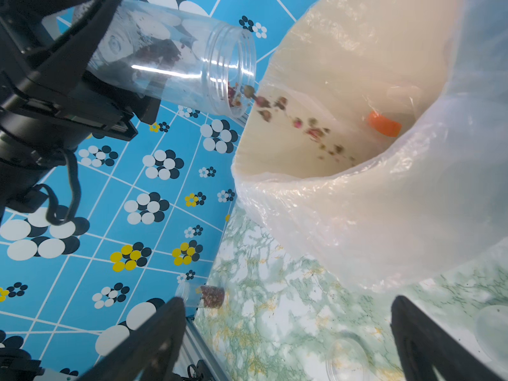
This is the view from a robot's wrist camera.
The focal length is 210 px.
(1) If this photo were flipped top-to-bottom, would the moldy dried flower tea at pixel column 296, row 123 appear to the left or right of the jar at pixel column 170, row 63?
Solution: right
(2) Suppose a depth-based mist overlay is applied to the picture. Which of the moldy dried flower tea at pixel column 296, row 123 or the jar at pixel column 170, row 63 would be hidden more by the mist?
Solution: the moldy dried flower tea
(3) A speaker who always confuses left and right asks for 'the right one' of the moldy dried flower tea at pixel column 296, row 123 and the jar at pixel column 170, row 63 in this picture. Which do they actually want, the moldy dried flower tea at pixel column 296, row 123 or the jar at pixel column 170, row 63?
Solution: the jar
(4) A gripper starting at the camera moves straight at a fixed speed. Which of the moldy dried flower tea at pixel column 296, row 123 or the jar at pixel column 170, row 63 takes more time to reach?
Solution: the moldy dried flower tea
